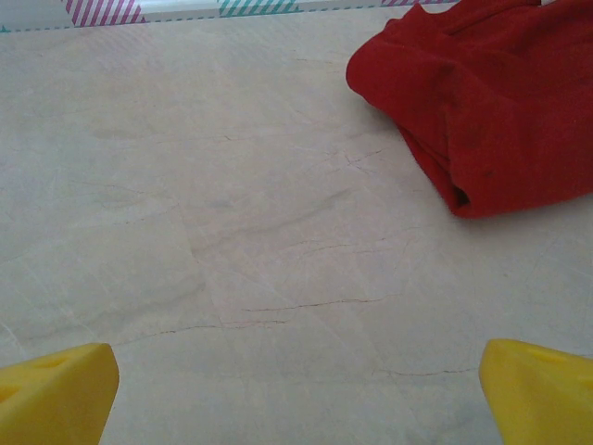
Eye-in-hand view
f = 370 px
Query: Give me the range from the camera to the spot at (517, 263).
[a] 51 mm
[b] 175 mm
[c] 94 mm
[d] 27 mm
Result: b
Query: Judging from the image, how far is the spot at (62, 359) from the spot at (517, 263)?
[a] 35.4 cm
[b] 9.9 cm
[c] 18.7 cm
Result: c
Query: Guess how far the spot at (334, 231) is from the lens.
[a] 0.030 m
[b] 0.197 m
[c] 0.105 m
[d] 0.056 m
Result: b
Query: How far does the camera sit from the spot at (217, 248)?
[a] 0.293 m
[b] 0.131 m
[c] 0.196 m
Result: c
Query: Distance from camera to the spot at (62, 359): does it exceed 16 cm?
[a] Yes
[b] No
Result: b
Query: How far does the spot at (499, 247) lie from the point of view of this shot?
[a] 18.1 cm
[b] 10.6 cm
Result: a
